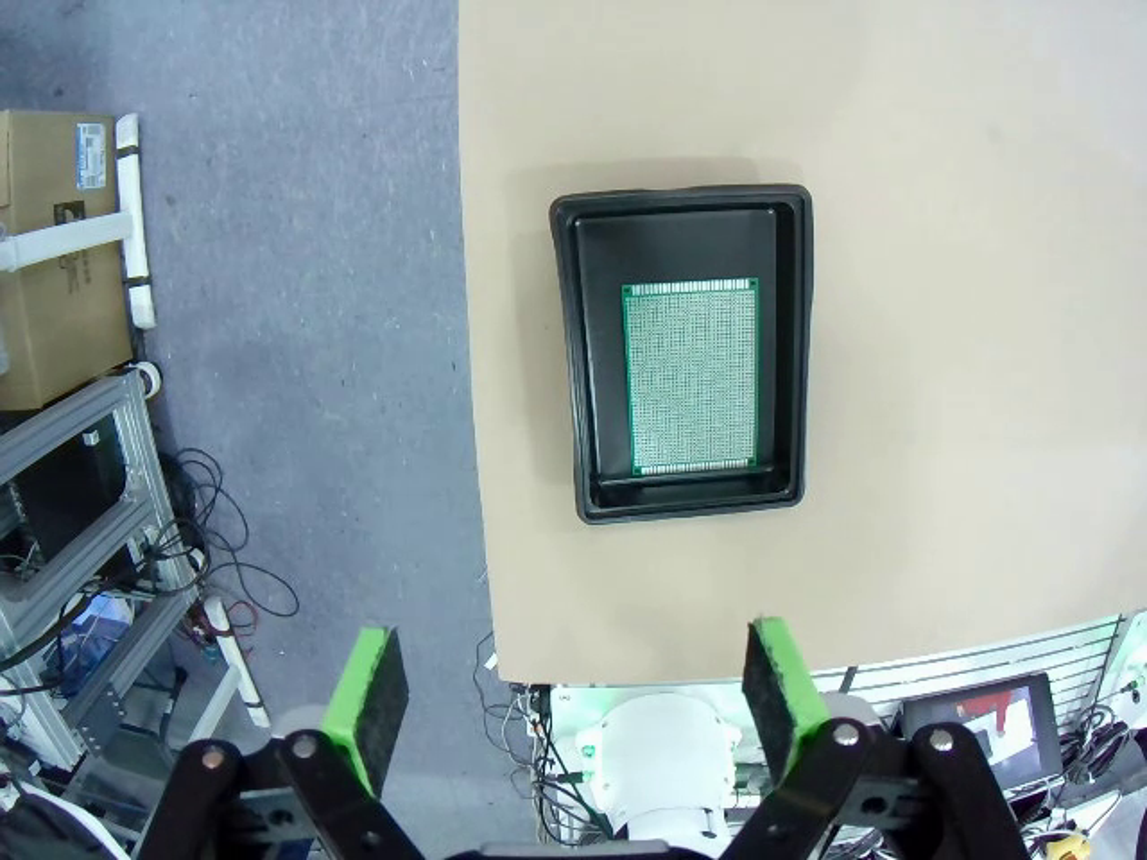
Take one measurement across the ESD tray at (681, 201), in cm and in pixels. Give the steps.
Actual span: about 13.7 cm
Edges: (566, 360), (809, 340)
Span in pixels = sqrt((809 - 566)^2 + (360 - 340)^2) = 244 px
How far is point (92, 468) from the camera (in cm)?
109.9
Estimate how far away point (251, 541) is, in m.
1.476
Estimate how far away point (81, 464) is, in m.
1.090
